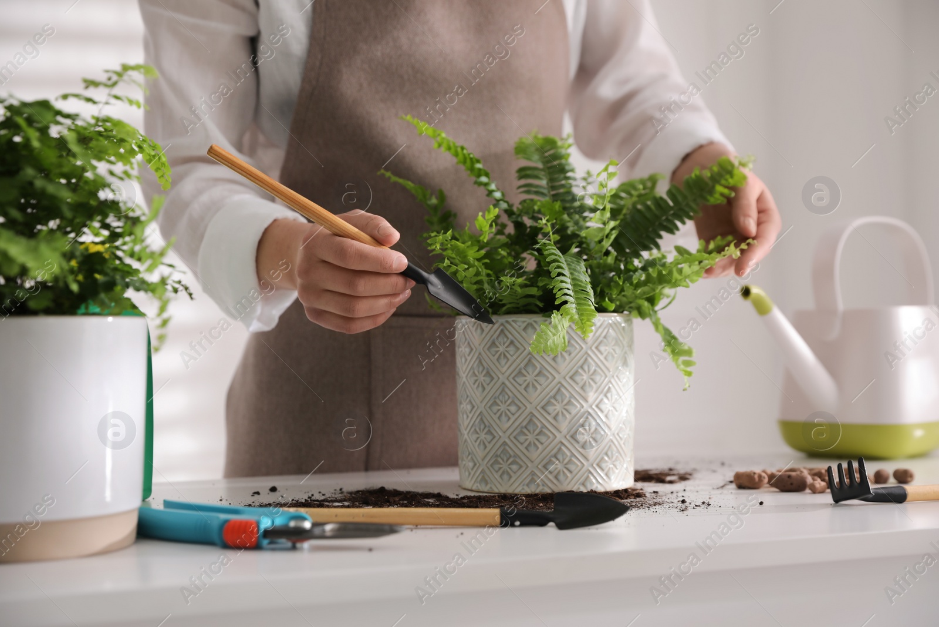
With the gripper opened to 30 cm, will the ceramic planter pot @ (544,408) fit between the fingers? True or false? True
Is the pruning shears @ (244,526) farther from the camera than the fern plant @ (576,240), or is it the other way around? The fern plant
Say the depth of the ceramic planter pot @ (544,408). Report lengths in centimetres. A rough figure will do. ~73 cm
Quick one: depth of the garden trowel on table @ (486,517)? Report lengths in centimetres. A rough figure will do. ~62 cm
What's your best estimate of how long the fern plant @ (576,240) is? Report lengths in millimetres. ~297 mm
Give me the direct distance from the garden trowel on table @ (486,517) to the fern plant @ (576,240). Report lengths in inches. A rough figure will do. ~10 in
